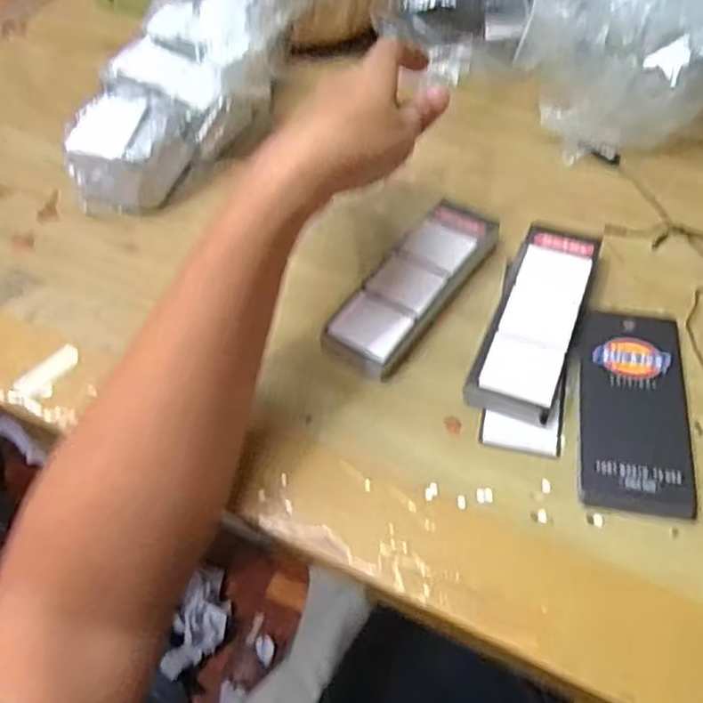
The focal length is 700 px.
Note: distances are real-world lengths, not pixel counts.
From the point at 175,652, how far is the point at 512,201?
2.993 ft

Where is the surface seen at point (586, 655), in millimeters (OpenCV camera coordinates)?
(91, 118, 272)

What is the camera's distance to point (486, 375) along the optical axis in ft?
1.103

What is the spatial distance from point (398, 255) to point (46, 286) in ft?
0.659

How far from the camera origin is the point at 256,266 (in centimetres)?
28.5

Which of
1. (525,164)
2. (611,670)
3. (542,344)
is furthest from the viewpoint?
(525,164)

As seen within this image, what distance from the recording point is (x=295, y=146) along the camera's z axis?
11.29 inches

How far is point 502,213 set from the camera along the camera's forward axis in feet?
1.405

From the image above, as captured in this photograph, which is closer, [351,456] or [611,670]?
[611,670]

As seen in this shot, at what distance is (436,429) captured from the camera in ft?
1.105

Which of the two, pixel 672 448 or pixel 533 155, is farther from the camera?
pixel 533 155

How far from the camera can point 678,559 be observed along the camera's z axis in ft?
0.962

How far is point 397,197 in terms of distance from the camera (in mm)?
435

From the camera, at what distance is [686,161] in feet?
1.461

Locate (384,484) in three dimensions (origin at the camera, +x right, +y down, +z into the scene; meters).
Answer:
(0.015, 0.061, 0.321)

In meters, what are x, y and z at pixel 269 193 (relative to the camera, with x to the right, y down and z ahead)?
(-0.033, -0.063, 0.282)

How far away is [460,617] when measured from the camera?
0.284m

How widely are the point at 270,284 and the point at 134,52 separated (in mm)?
242

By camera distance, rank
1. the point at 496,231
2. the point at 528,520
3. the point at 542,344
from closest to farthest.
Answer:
the point at 528,520 < the point at 542,344 < the point at 496,231

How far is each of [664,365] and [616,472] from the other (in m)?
0.068

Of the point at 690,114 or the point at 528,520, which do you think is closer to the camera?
the point at 528,520

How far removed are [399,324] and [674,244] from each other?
175 mm

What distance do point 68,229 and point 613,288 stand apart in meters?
0.324
